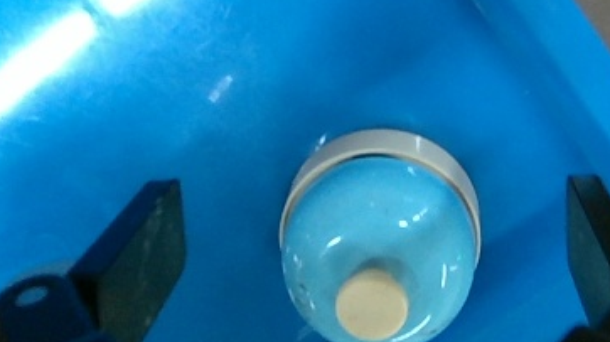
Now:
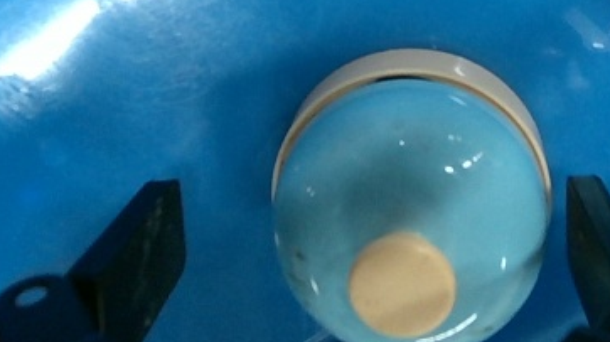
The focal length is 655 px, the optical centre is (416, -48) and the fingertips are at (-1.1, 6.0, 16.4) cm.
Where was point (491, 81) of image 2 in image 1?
[436, 152]
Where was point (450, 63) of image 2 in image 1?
[408, 141]
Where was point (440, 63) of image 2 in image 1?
[400, 142]
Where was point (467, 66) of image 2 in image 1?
[420, 143]
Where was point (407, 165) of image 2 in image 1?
[374, 222]
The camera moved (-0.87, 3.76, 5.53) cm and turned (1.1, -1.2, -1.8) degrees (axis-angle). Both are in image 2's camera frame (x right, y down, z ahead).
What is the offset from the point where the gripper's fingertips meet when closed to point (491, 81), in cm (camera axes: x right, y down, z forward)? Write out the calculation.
In image 1: (436, 152)
Lens distortion: small
Without the rotation = (436, 152) rotated by (-1.1, 1.2, 1.8) degrees = (443, 167)
Disparity in y = 167 - 81 = 86 px
Pixels from centre = 167 - (-48) = 215 px
Depth = (focal length * move down - pixels from centre * move ahead) / disparity = (655 * 3.76 - 215 * 5.53) / 86 = (2462.8 - 1188.95) / 86 = 1273.85 / 86 = 14.8 cm
Right of the camera = (x - centre x) * depth / focal length = (491 - 416) * 14.8 / 655 = 1.7 cm
Down from the camera = (y - centre y) * depth / focal length = (81 - (-48)) * 14.8 / 655 = 2.9 cm
From the fingertips = (right, down, depth) - fingertips = (1.7, 2.9, 14.8) - (-1.1, 6.0, 16.4) = (2.8, -3.1, -1.6) cm
Would the fingertips close on that exact spot? no
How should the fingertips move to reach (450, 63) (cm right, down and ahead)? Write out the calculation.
In image 1: (408, 141)
Lens distortion: small
Without the rotation = (408, 141) rotated by (-1.1, 1.2, 1.8) degrees = (416, 155)
Disparity in y = 155 - 63 = 92 px
Pixels from centre = 155 - (-48) = 203 px
Depth = (focal length * move down - pixels from centre * move ahead) / disparity = (655 * 3.76 - 203 * 5.53) / 92 = (2462.8 - 1122.59) / 92 = 1340.21 / 92 = 14.6 cm
Right of the camera = (x - centre x) * depth / focal length = (450 - 416) * 14.6 / 655 = 0.8 cm
Down from the camera = (y - centre y) * depth / focal length = (63 - (-48)) * 14.6 / 655 = 2.5 cm
From the fingertips = (right, down, depth) - fingertips = (0.8, 2.5, 14.6) - (-1.1, 6.0, 16.4) = (1.9, -3.5, -1.8) cm
Would the fingertips close on that exact spot? no
